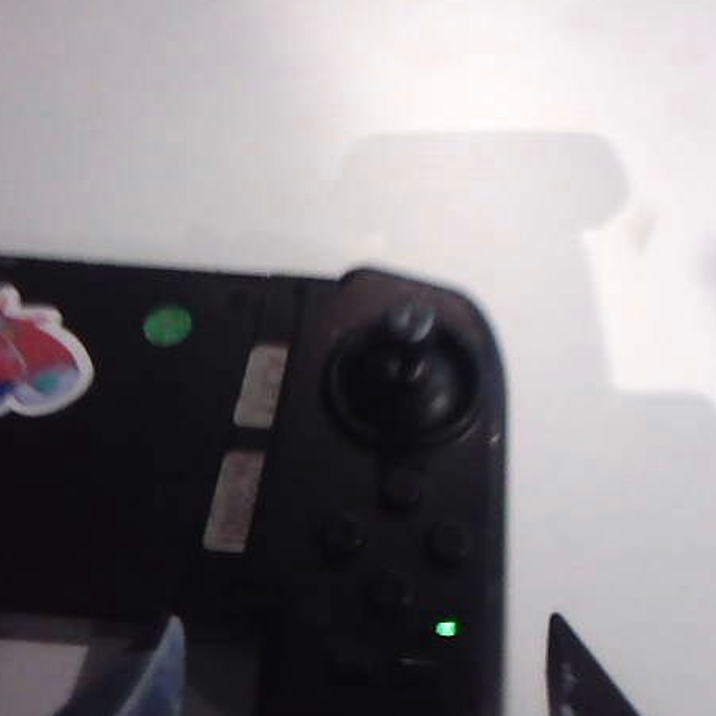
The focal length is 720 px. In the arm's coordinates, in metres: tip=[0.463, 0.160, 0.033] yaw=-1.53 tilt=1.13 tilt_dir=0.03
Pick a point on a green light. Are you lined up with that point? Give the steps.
Green light: at (168, 324)
Spot straight below the gripper: (370, 653)
Gap right in the image ≈ -0.047 m
Gap up in the image ≈ 0.066 m
Image right, in the arm's axes = (cos(yaw), sin(yaw)) = (cos(-1.53), sin(-1.53)) = (0.041, -0.999)
Image up, in the arm's axes = (-sin(yaw), cos(yaw)) = (0.999, 0.041)
Move = gap right × image right + gap up × image up = -0.047 × (0.041, -0.999) + 0.066 × (0.999, 0.041) = (0.064, 0.050) m
Target = tip + move = (0.463, 0.160) + (0.064, 0.050) = (0.527, 0.210) m
Length of the move = √(0.064² + 0.050²) = 0.081 m
Lined up (within 0.02 m)? 0.081 ≥ 0.02, so no
